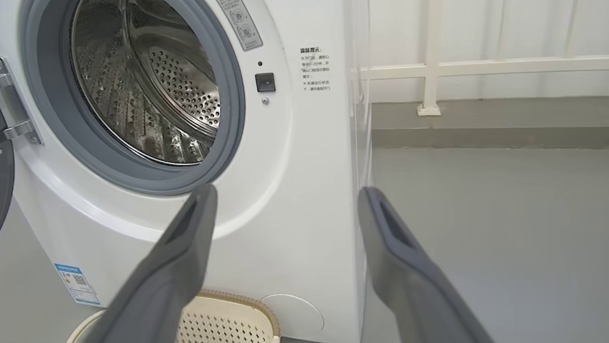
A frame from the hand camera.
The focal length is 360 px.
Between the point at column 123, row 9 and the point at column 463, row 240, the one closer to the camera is the point at column 123, row 9.
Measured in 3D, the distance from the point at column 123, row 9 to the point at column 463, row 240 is 0.83m.
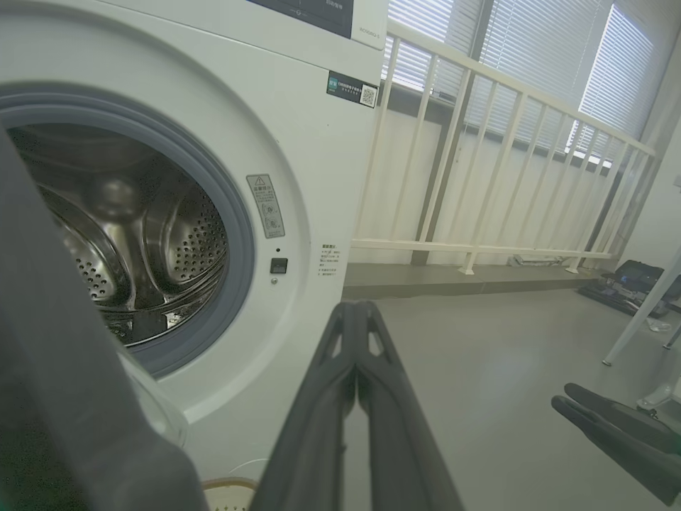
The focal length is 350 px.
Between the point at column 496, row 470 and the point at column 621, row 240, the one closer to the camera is the point at column 496, row 470.
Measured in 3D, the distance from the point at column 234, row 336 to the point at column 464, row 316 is 1.14m.
